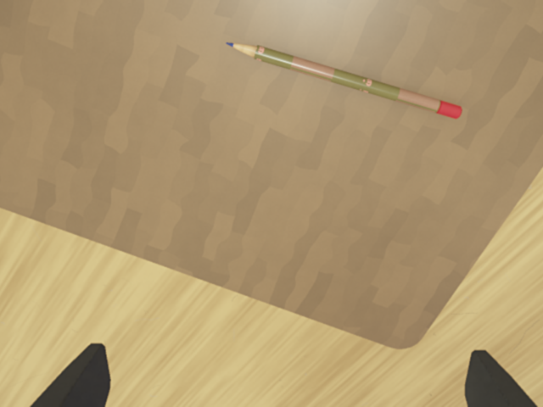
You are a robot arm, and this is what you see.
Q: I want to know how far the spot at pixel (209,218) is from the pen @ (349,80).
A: Roughly 13 cm.
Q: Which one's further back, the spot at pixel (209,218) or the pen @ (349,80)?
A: The spot at pixel (209,218), by depth.
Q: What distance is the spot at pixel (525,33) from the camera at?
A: 30 cm from the camera.
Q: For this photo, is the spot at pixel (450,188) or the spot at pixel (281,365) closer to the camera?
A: The closer one is the spot at pixel (450,188).
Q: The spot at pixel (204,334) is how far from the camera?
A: I'd say 41 cm.
